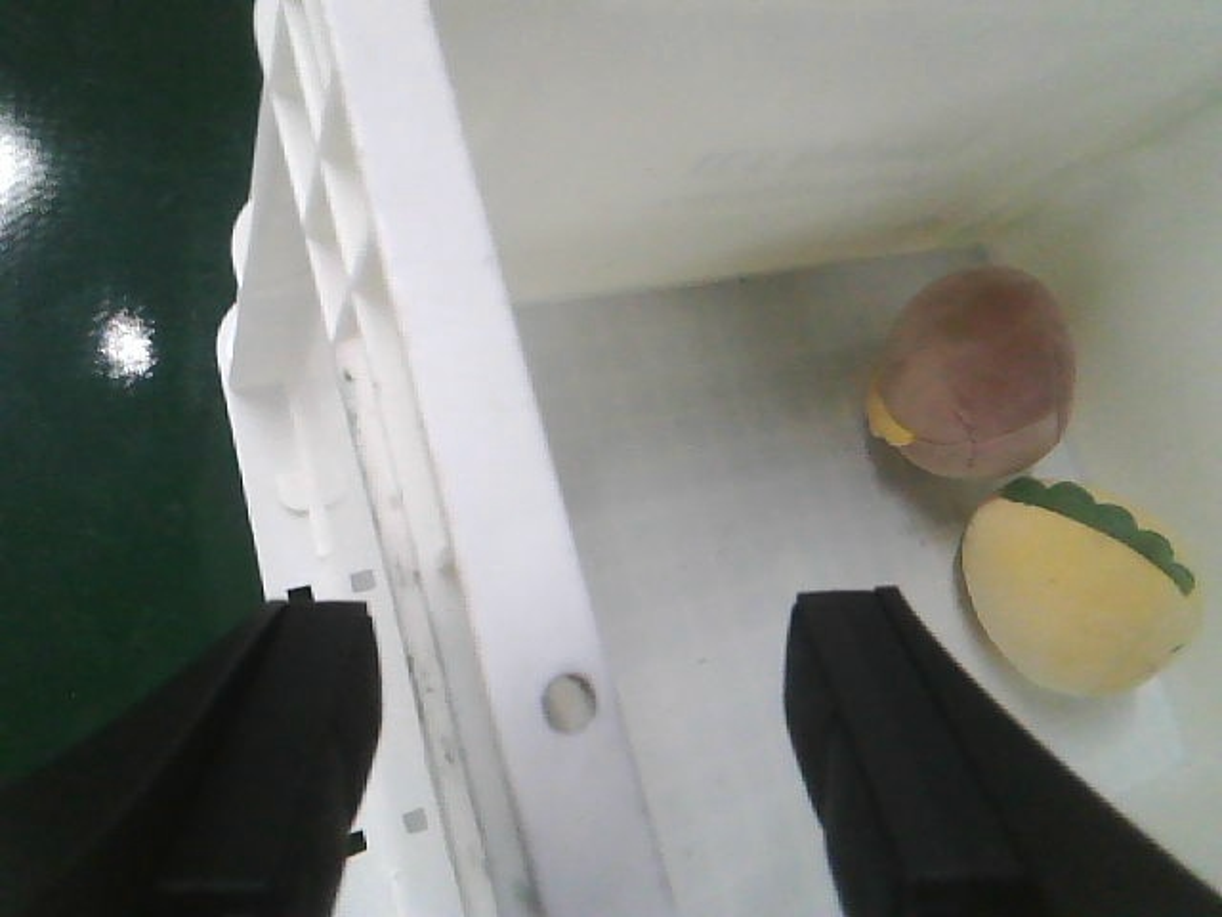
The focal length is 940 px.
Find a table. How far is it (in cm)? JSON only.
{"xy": [94, 419], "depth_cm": 35.4}
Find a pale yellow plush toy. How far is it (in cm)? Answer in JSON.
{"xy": [1070, 600], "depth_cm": 34.4}
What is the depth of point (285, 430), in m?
0.342
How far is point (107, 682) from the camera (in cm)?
32.2
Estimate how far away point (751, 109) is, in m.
0.267
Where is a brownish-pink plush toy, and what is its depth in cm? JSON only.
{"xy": [976, 365], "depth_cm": 35.4}
